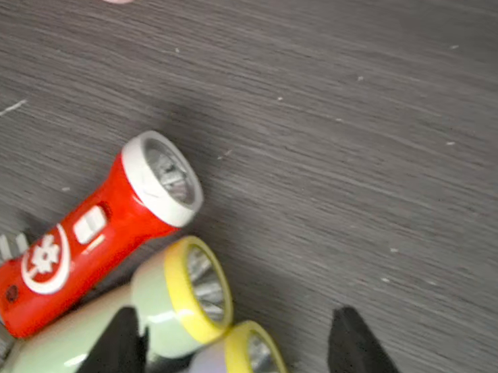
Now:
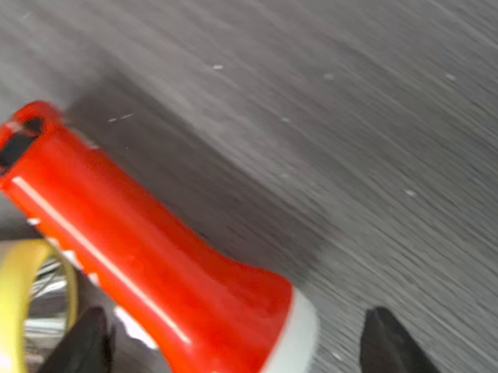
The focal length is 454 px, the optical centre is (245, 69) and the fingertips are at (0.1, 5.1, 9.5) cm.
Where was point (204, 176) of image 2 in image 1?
[292, 176]
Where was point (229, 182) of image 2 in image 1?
[311, 177]
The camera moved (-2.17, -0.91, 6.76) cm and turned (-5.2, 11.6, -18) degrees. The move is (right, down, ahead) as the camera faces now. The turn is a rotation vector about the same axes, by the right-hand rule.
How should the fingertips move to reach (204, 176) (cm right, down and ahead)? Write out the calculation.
In image 1: (292, 176)
Lens distortion: small
Corrected for the turn = (292, 176) rotated by (5.2, -11.6, 18) degrees = (173, 129)
Shift in y = 129 − 176 = -47 px
Pixels from centre = 129 − 69 = 60 px
Depth = (focal length × move down − pixels from centre × move ahead) / shift = (454 × (-0.91) − 60 × 6.76) / (-47) = (-413.14 − 405.6) / (-47) = -818.74 / (-47) = 17.4 cm
Right of the camera ≈ -1.6 cm
Down from the camera ≈ 3.8 cm
From the fingertips = (right, down, depth) − fingertips = (-1.6, 3.8, 17.4) − (0.1, 5.1, 9.5) = (-1.7, -1.3, 7.9) cm
Would closing now pinch that exact spot? no
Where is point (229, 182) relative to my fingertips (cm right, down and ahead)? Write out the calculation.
In image 1: (311, 177)
Lens distortion: small
Corrected for the turn = (311, 177) rotated by (5.2, -11.6, 18) degrees = (190, 135)
Shift in y = 135 − 182 = -47 px
Pixels from centre = 135 − 69 = 66 px
Depth = (focal length × move down − pixels from centre × move ahead) / shift = (454 × (-0.91) − 66 × 6.76) / (-47) = (-413.14 − 446.16) / (-47) = -859.3 / (-47) = 18.3 cm
Right of the camera ≈ -0.6 cm
Down from the camera ≈ 4.2 cm
From the fingertips = (right, down, depth) − fingertips = (-0.6, 4.2, 18.3) − (0.1, 5.1, 9.5) = (-0.7, -0.9, 8.8) cm
Would closing now pinch that exact spot? no
